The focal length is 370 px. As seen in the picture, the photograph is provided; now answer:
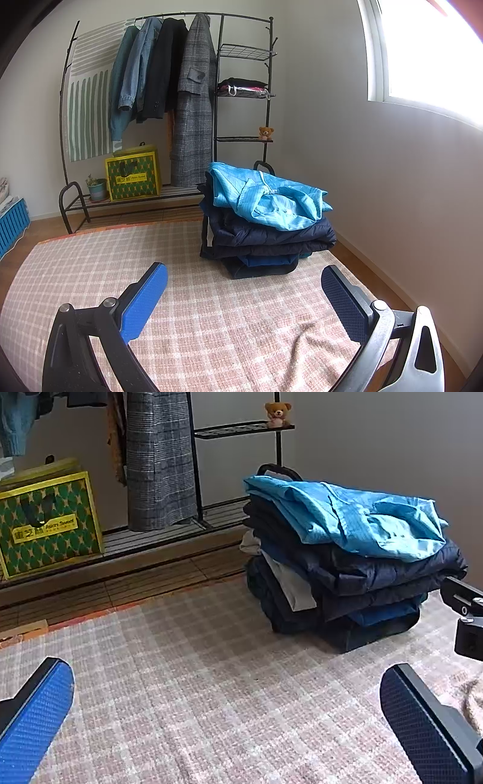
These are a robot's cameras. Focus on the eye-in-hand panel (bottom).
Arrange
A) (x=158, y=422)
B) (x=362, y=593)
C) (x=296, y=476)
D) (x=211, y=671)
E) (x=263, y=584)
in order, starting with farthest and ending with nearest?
(x=296, y=476), (x=158, y=422), (x=263, y=584), (x=211, y=671), (x=362, y=593)

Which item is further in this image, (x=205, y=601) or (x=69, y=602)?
(x=69, y=602)

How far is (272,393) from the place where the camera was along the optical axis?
1.588 m

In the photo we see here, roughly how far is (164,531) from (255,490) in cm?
73.3

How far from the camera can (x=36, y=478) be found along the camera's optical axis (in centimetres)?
100.6

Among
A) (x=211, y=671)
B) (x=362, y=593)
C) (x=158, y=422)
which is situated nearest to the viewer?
(x=362, y=593)

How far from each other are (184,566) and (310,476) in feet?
2.692

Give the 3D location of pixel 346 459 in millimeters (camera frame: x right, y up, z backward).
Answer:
(475, 561, -1537)

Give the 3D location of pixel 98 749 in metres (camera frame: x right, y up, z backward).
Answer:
(-0.173, -0.203, -0.403)

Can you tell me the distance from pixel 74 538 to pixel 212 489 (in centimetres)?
77.0

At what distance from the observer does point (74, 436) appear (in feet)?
3.790

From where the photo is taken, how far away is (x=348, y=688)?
48.1cm

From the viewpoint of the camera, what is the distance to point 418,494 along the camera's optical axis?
4.100 ft

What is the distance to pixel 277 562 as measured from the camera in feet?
1.947

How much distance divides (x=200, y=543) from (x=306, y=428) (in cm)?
78.3

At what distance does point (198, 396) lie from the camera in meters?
1.464

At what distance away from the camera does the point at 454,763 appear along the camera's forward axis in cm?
6.9

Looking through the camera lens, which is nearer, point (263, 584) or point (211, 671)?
point (211, 671)

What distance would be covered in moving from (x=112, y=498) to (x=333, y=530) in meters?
1.082

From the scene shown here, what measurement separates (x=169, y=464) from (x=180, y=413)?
16.0cm

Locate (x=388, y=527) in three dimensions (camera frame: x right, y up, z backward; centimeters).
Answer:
(22.1, 8.7, -51.9)

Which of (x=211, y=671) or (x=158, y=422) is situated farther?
(x=158, y=422)

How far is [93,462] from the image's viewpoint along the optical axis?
123.5 centimetres
